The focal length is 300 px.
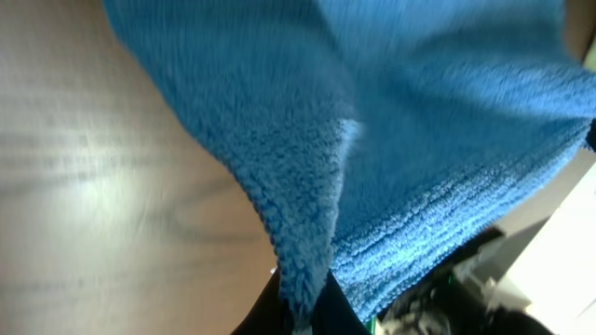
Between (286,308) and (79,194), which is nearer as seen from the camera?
(286,308)

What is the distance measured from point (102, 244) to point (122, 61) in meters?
0.10

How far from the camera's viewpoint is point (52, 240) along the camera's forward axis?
0.14 meters

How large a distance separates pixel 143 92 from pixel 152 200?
0.192 ft

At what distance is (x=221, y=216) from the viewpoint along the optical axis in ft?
0.62

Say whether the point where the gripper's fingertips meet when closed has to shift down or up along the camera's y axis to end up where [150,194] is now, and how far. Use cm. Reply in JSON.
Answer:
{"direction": "up", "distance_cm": 2.0}

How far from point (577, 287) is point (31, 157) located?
3.02 metres

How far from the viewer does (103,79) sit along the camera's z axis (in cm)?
11.8

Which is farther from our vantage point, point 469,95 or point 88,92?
point 469,95

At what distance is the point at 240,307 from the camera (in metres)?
0.26

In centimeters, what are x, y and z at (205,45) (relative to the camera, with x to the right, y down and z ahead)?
(-4.1, -5.3, 13.0)

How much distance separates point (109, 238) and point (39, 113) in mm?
73

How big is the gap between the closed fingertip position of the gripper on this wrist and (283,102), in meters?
0.08

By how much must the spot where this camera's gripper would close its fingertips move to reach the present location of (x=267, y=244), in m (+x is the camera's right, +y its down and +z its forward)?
(-0.024, 0.024, 0.134)

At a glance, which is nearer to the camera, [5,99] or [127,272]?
[5,99]

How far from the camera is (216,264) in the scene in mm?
211

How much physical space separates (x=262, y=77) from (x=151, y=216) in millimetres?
95

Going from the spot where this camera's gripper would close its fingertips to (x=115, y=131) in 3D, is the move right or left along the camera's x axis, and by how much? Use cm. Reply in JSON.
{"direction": "left", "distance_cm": 7.9}

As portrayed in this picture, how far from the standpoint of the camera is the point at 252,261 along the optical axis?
9.09 inches

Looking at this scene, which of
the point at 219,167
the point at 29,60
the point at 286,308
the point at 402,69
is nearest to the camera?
the point at 286,308

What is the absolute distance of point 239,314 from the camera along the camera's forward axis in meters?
0.26

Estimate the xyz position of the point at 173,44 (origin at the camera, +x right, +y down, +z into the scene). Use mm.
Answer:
(-52, -51, 123)

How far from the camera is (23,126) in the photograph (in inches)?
4.43

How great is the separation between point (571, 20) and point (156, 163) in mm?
379

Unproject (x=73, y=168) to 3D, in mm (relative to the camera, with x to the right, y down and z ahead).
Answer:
(-98, 0, 129)

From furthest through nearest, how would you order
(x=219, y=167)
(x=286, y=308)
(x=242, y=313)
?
(x=242, y=313)
(x=219, y=167)
(x=286, y=308)

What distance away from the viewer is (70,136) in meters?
0.12
